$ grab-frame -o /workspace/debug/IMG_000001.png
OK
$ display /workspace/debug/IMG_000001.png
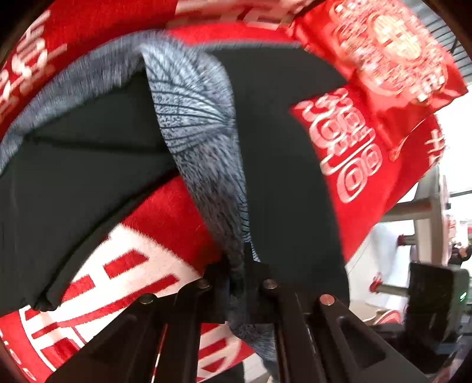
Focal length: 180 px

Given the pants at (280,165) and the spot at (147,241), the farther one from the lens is the pants at (280,165).
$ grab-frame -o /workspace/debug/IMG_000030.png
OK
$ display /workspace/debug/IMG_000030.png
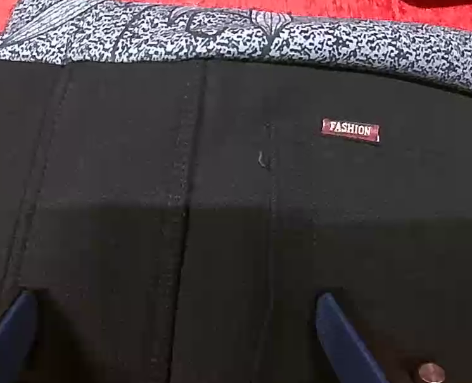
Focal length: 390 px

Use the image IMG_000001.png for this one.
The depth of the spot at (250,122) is 15 cm.
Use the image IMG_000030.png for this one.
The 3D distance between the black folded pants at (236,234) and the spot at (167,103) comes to 5 cm.
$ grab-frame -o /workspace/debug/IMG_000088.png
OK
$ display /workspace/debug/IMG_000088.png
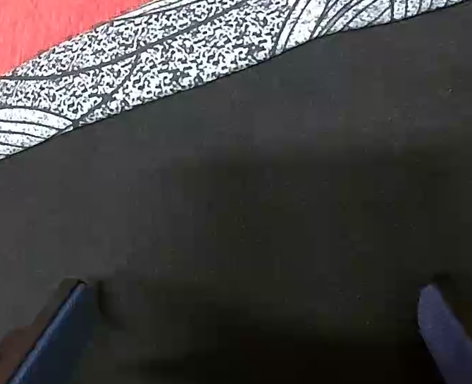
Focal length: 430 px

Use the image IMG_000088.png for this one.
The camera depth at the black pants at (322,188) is 12 cm.
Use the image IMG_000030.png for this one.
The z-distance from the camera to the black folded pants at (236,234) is 11 cm.
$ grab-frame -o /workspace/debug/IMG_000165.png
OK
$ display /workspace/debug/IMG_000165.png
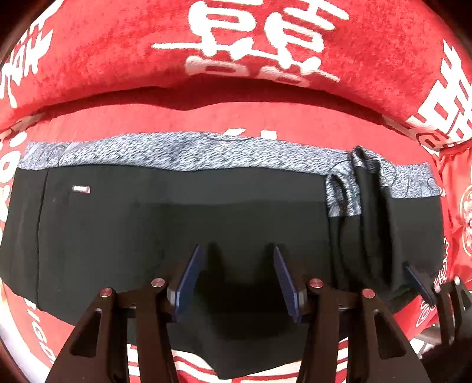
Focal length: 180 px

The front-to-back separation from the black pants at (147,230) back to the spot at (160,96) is 6 cm.
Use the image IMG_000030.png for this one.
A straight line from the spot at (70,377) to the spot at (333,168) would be 10 cm long.
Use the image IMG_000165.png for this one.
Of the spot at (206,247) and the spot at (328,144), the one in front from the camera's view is the spot at (206,247).
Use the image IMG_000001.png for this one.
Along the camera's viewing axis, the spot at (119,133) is 11 cm out.
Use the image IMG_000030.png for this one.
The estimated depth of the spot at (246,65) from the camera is 13 cm.
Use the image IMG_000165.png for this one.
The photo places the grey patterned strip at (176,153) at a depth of 15 cm.
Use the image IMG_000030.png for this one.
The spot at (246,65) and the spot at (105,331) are 10 cm apart.
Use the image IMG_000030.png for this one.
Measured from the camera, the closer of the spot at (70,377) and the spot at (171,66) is the spot at (70,377).
